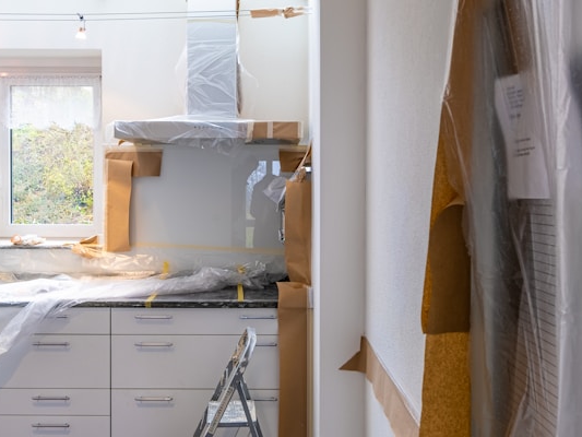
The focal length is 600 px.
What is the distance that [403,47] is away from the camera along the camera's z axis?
1279 mm

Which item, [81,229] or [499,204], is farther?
[81,229]

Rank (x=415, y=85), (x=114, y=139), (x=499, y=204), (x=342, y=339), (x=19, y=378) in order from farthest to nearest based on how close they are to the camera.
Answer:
(x=114, y=139) → (x=19, y=378) → (x=342, y=339) → (x=415, y=85) → (x=499, y=204)

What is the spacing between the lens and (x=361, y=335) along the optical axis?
1.95 metres

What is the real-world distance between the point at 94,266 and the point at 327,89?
5.29ft

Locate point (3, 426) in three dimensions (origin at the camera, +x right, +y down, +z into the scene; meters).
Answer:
(-1.17, 0.85, 2.36)

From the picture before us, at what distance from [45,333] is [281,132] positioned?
129cm

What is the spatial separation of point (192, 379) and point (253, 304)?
1.31 feet

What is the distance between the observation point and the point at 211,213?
2.97 meters

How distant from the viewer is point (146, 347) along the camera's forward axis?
7.90 feet

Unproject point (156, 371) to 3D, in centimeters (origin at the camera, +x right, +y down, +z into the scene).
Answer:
(-55, 63, 241)

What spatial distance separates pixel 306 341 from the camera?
244 centimetres

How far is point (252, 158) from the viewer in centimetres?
296

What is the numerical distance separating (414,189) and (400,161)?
0.17m

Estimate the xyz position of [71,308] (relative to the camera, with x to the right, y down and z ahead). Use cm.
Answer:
(-89, 36, 236)

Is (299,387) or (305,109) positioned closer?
(299,387)

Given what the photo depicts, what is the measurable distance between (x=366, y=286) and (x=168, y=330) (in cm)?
93

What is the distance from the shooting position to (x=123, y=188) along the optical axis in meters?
2.88

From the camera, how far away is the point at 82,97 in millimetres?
3117

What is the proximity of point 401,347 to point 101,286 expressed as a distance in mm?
1719

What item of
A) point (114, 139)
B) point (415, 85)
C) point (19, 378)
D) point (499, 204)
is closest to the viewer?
point (499, 204)

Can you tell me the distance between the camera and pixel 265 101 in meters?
2.94
